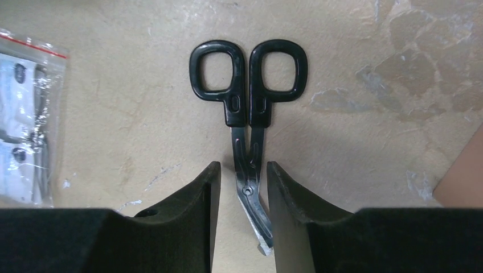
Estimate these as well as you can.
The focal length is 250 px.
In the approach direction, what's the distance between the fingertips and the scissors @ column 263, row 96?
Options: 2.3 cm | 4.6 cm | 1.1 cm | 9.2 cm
2.3 cm
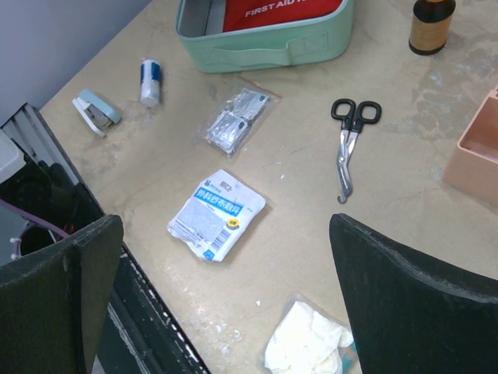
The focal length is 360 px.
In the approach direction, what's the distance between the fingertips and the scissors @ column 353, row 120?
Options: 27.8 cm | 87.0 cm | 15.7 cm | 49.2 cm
27.8 cm
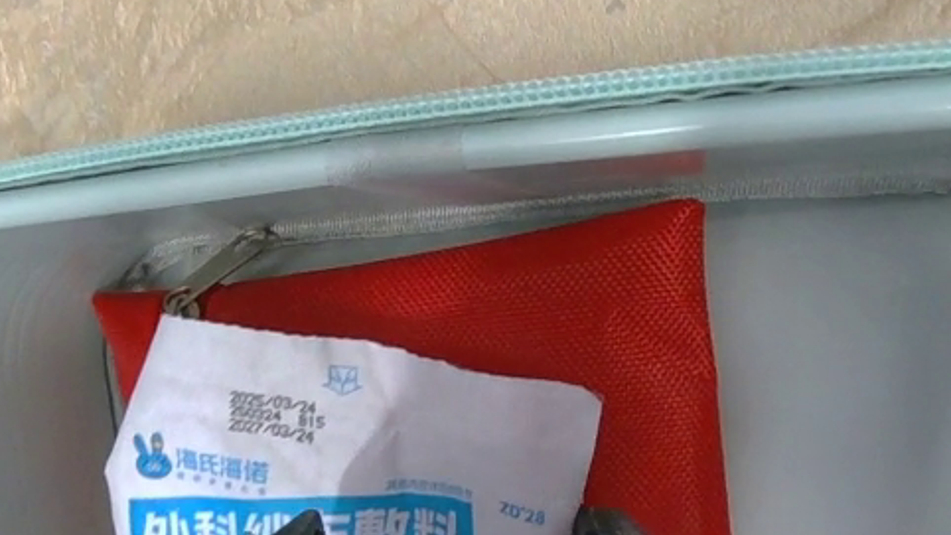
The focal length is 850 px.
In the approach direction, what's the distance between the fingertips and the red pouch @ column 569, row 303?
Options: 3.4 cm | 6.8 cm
3.4 cm
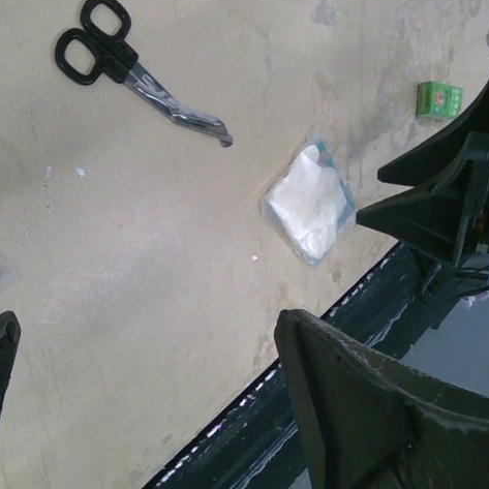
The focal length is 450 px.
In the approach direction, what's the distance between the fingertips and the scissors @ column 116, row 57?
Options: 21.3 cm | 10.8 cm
21.3 cm
